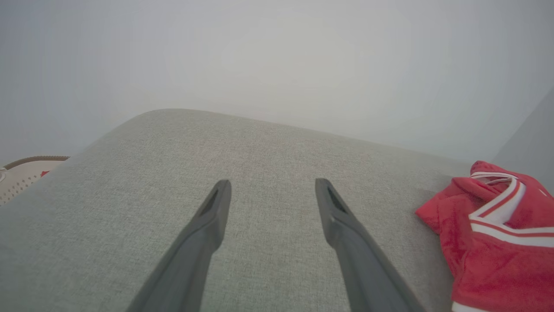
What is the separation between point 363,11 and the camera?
46.9cm

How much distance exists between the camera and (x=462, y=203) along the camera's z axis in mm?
221

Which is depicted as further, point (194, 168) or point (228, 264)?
point (194, 168)

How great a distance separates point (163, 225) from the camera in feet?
0.702

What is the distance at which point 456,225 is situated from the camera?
8.24 inches

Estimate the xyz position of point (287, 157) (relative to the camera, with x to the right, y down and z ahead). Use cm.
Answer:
(1.6, 1.4, 32.4)

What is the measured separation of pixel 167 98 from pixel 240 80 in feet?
0.745

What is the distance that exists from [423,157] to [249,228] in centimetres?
33.9

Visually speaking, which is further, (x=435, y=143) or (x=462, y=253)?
(x=435, y=143)

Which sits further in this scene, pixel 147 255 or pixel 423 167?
pixel 423 167

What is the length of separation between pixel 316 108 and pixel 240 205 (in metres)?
0.432

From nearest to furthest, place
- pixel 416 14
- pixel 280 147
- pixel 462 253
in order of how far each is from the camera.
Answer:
1. pixel 462 253
2. pixel 280 147
3. pixel 416 14

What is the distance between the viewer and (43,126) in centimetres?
64.1

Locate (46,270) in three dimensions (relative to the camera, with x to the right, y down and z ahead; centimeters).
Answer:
(-20.0, 10.6, 17.0)

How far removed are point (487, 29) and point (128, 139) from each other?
0.788 m

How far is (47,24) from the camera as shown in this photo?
1.674 feet

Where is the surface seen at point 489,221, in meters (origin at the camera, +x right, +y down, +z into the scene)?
(0.184, 0.064, 0.176)

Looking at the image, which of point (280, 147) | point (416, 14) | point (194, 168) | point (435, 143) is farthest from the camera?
point (435, 143)

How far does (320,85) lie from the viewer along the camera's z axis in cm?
56.7

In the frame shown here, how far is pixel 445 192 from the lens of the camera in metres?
0.258

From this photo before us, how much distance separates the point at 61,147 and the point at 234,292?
879mm

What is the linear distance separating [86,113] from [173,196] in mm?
614

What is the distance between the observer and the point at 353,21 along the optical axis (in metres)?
0.480
